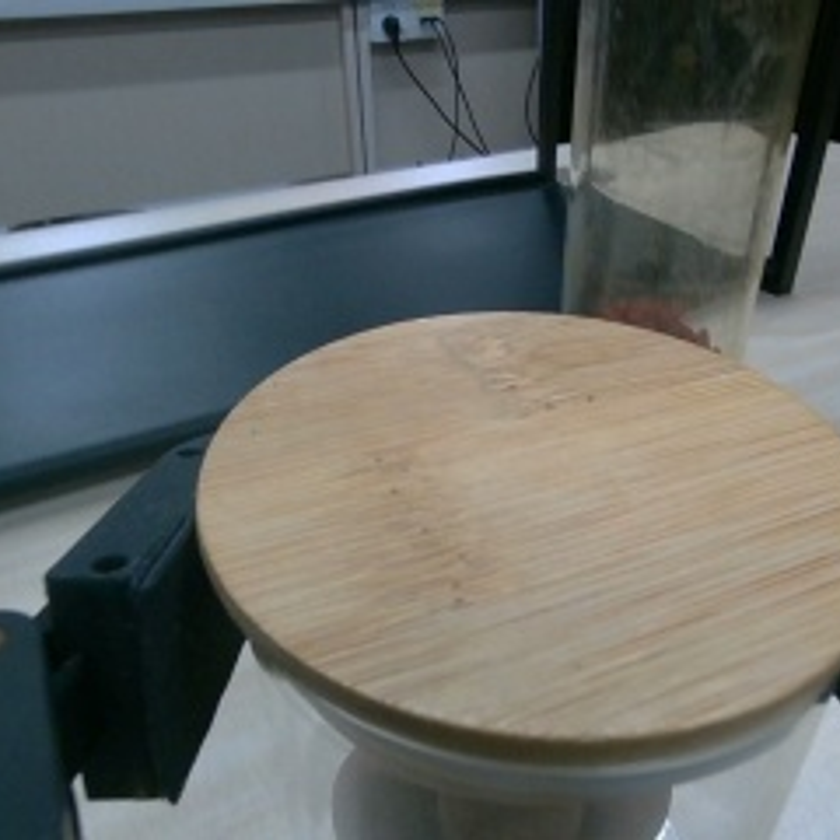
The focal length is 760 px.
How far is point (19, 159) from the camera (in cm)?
146.0
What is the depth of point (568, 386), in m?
0.078
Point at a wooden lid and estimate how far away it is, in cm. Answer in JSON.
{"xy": [544, 530], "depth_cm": 6.0}
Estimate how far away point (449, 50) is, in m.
1.671
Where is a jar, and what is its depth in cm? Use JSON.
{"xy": [687, 61], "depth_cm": 20.0}
